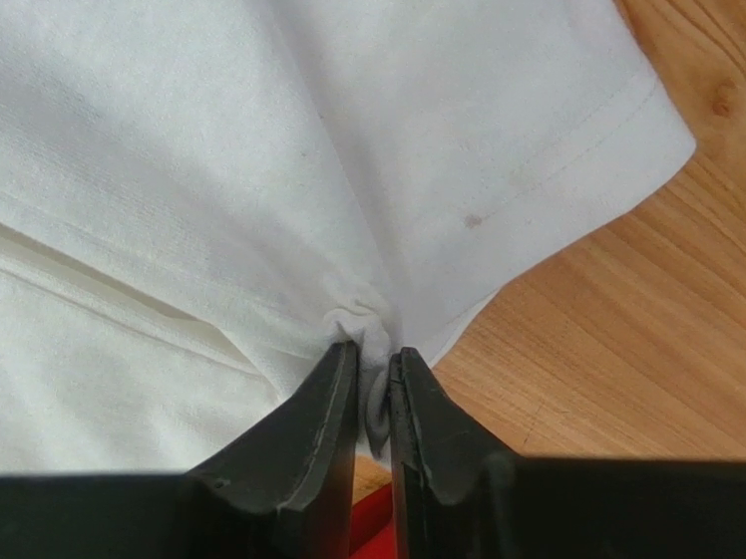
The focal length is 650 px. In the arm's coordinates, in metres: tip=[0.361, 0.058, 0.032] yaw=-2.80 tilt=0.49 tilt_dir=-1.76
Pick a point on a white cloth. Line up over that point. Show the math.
White cloth: at (147, 157)
Where the gripper would land: (352, 325)
Error right in the image ≈ -0.043 m
Error up in the image ≈ 0.046 m
Image right, in the arm's axes = (cos(yaw), sin(yaw)) = (cos(-2.80), sin(-2.80)) = (-0.942, -0.335)
Image up, in the arm's axes = (-sin(yaw), cos(yaw)) = (0.335, -0.942)
Move = error right × image right + error up × image up = -0.043 × (-0.942, -0.335) + 0.046 × (0.335, -0.942) = (0.056, -0.029) m
Target = tip + move = (0.361, 0.058) + (0.056, -0.029) = (0.417, 0.029) m
Distance to move = √(0.056² + (-0.029)²) = 0.063 m
Lined up before moving (within 0.02 m)? 0.063 ≥ 0.02, so no
